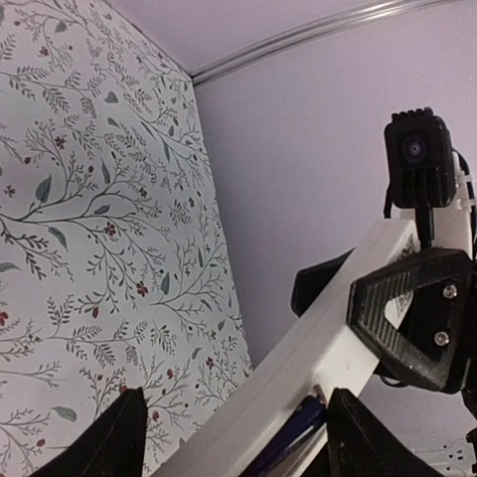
<question>Operator check: the dark battery seen at x=290, y=437 left or right of TCP?</question>
<answer>Right.</answer>
<question>Quick one: depth of the dark battery seen at x=290, y=437 in cm?</question>
<answer>~8.5cm.</answer>
<question>My hand camera: how far up or down to the dark battery seen at x=290, y=437 from my aim in cm?</question>
<answer>Down 0.2cm.</answer>
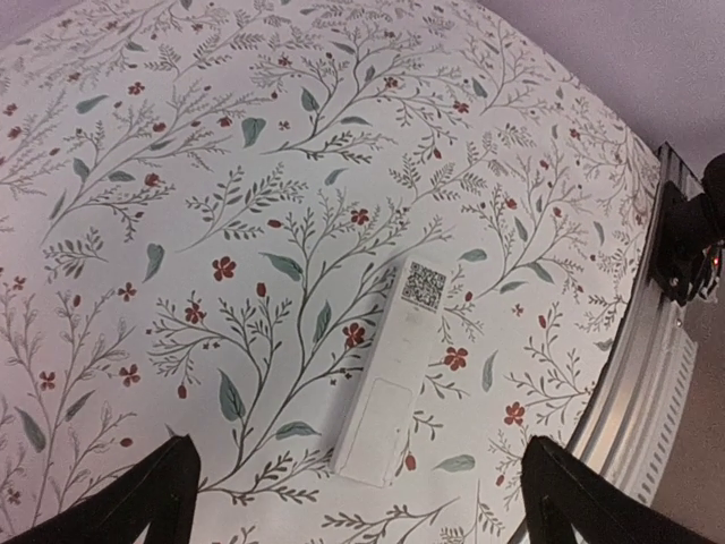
<question>Operator check: the metal rail seen at x=634, y=374 left or right of TCP?</question>
<answer>Right.</answer>
<question>Quick one: depth of the metal rail seen at x=634, y=374 in cm?</question>
<answer>~28.9cm.</answer>
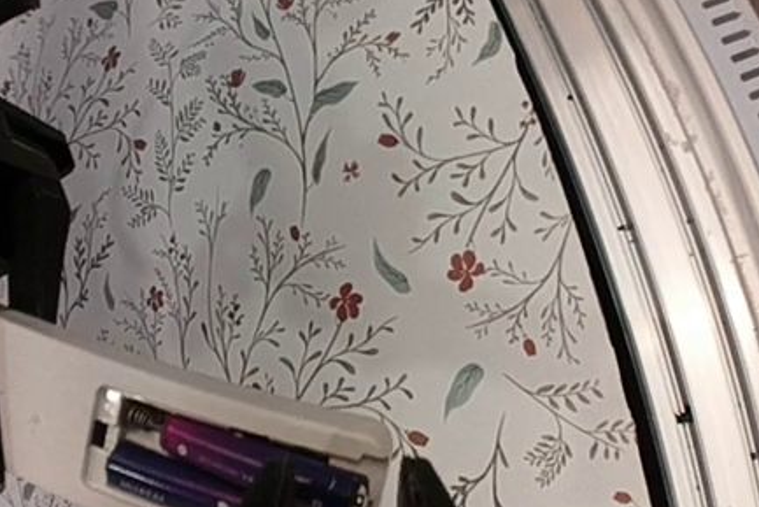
<question>Operator check: the remote control seen at x=53, y=397 left or right of TCP?</question>
<answer>Left.</answer>
<question>Quick one: depth of the slotted aluminium rail seen at x=702, y=204 in cm?</question>
<answer>~25.0cm.</answer>
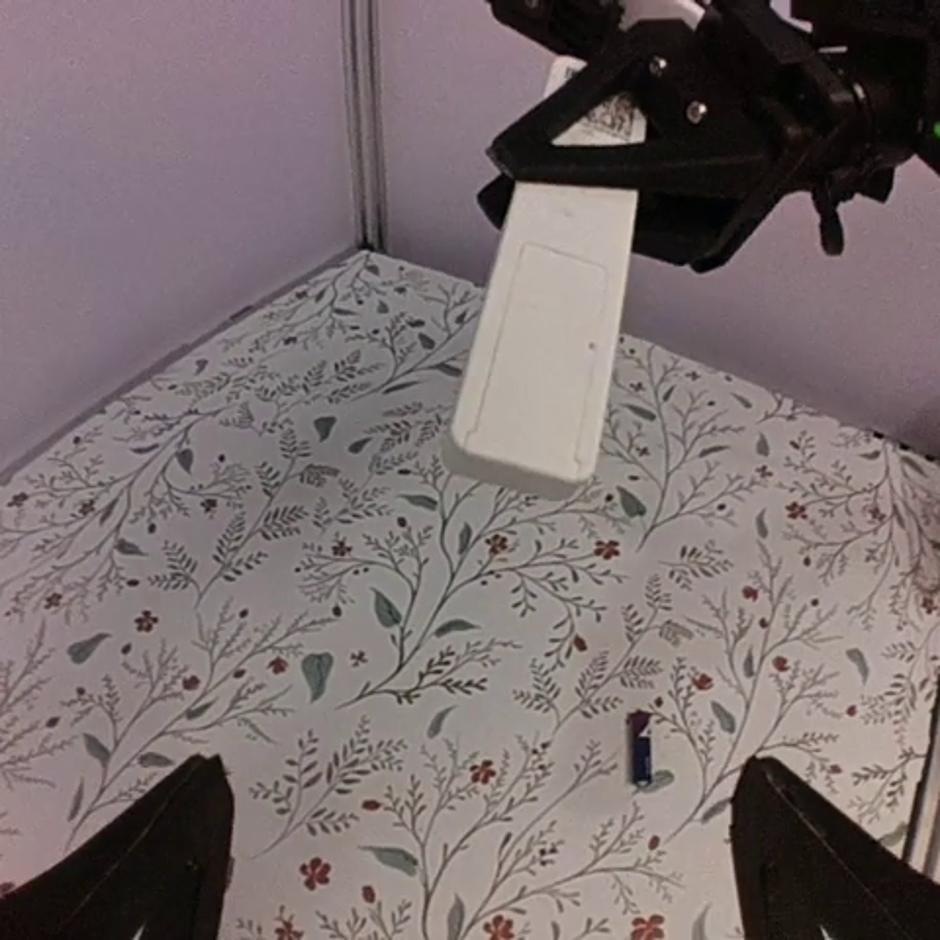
<question>Operator check: the remote seen at x=545, y=345 left or right of TCP?</question>
<answer>Right.</answer>
<question>Quick one: depth of the remote seen at x=545, y=345 in cm?</question>
<answer>~15.9cm.</answer>
